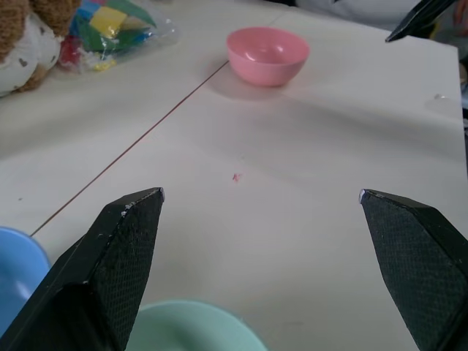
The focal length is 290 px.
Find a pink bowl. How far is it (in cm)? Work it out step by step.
Location: (267, 56)
Edges: (229, 56), (307, 56)
Size in the image = 307 - 229 = 78 px
Physical size ≈ 11.5 cm
Depth = focal length · physical size / size in the image = 290 · 11.5 / 78 = 42.8 cm
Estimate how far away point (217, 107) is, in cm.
38.4
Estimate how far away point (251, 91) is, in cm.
41.6
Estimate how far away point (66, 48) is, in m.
0.392
